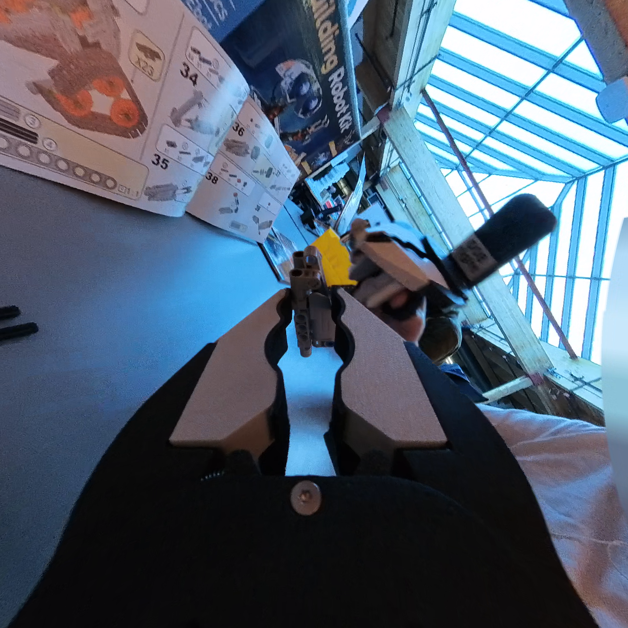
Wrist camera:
### Estimate the distance between the camera and the spot at pixel x=477, y=414. Tell me briefly.
That's 7.0 centimetres.

### I want the one farther from the camera, the spot at pixel x=392, y=40 or the spot at pixel x=23, y=379. Tell me briefly.
I think the spot at pixel x=392, y=40.

### distance camera the spot at pixel x=218, y=215
Tell me briefly.
Somewhere near 30.2 centimetres.

### I need to know which is nearer the camera, the spot at pixel x=51, y=255 or the spot at pixel x=577, y=51. Tell me briefly.
The spot at pixel x=51, y=255 is closer.

